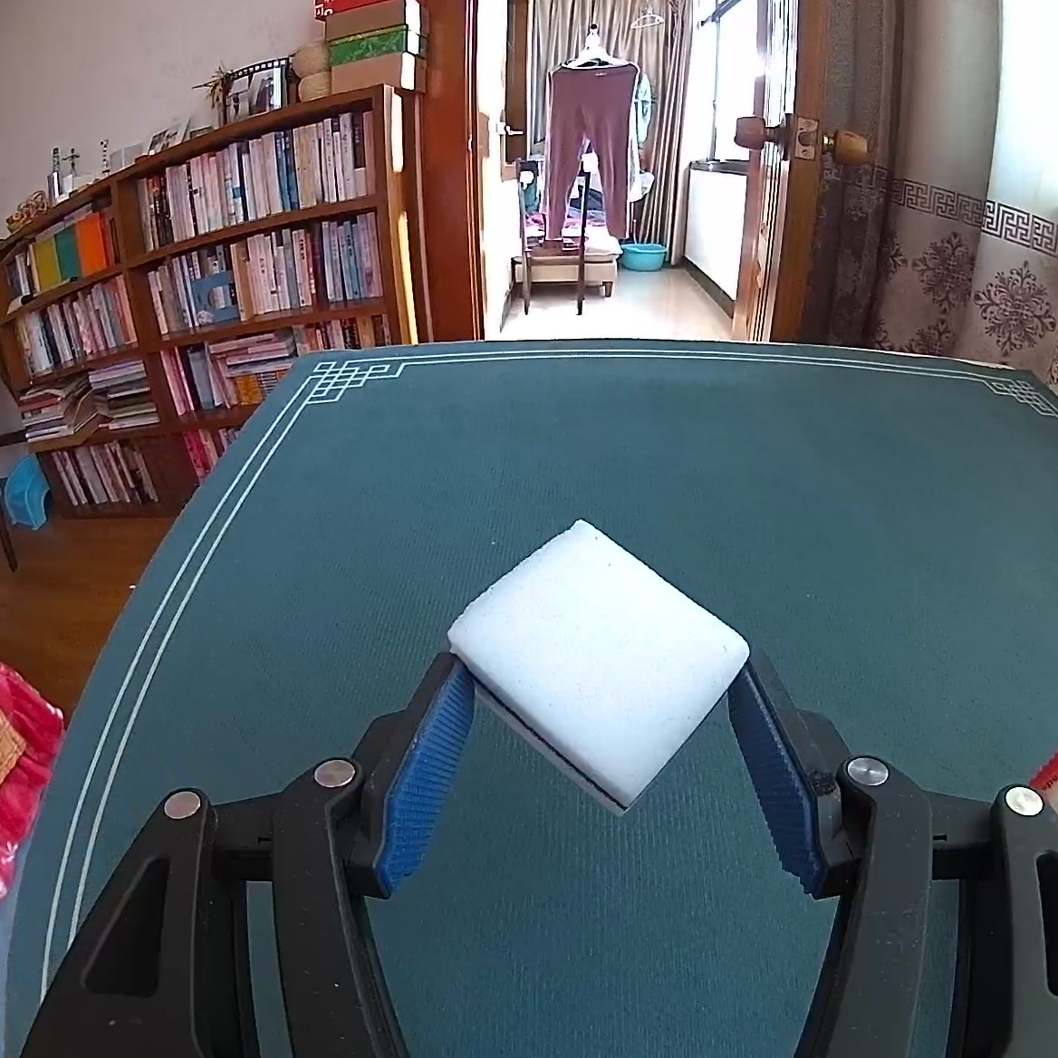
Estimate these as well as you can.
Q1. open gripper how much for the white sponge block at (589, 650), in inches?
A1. 2.0 inches

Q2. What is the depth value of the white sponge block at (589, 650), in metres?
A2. 0.111 metres

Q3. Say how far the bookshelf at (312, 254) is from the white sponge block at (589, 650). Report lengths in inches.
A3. 54.0 inches

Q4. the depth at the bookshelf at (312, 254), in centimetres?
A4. 109.4 centimetres

